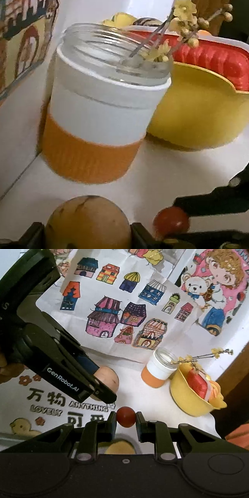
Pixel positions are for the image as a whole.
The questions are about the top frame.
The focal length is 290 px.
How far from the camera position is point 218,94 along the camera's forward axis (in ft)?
0.780

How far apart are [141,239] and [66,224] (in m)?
0.036

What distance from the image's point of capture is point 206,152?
12.92 inches

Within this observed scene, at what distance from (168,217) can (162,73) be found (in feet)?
0.322

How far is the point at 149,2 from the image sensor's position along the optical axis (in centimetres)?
42.3

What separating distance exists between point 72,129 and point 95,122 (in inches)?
0.70

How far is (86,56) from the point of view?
186 mm

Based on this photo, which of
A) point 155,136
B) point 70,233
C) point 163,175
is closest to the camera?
point 70,233

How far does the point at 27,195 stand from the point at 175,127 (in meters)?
0.153

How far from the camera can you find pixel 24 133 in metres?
0.196

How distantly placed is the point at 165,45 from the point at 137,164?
115mm

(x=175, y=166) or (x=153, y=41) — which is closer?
(x=153, y=41)

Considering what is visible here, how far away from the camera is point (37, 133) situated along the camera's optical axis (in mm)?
224

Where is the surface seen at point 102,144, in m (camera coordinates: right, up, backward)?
(-0.015, -0.014, -0.198)

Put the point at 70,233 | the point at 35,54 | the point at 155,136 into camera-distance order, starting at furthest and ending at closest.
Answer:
1. the point at 155,136
2. the point at 35,54
3. the point at 70,233

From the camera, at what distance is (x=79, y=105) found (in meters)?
0.186

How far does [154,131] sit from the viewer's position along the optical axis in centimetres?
28.8

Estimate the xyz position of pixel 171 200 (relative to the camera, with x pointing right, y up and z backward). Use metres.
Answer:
(0.041, -0.064, -0.238)

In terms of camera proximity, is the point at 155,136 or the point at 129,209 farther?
the point at 155,136

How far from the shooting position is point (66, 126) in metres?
0.197

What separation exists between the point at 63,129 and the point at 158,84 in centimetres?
7.3

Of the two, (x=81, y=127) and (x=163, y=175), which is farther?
(x=163, y=175)

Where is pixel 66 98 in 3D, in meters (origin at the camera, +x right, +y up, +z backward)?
(-0.038, 0.018, -0.188)
